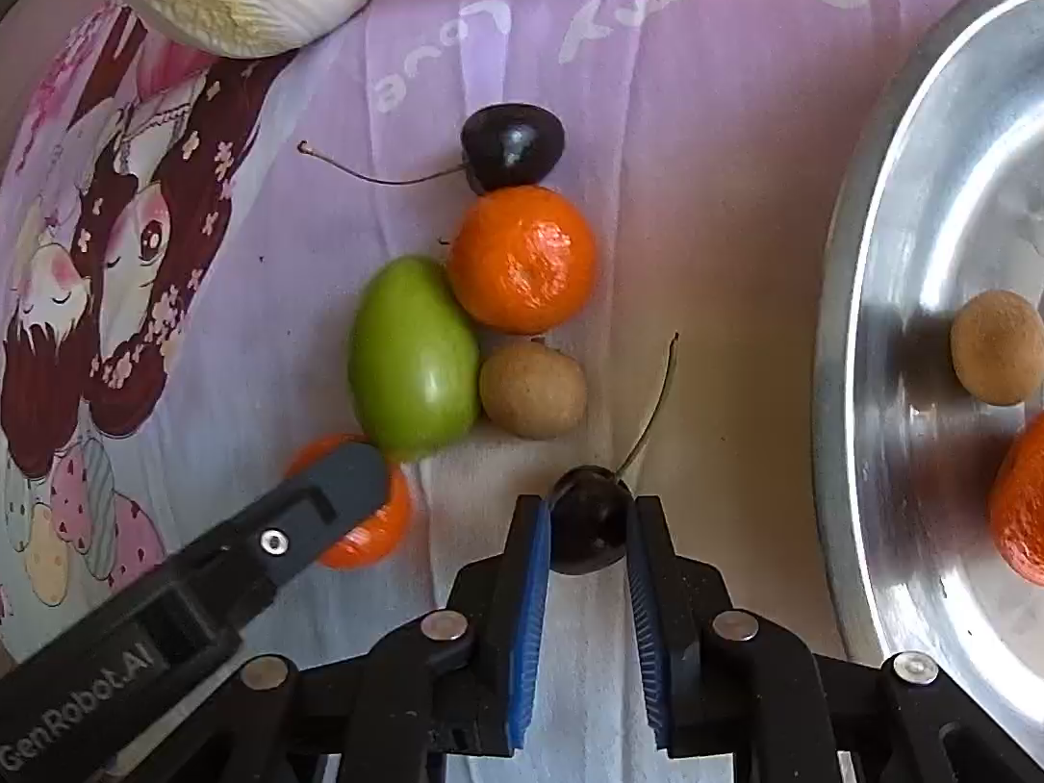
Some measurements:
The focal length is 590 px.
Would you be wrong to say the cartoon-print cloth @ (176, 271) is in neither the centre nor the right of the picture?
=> No
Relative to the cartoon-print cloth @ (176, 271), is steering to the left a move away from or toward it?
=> Toward
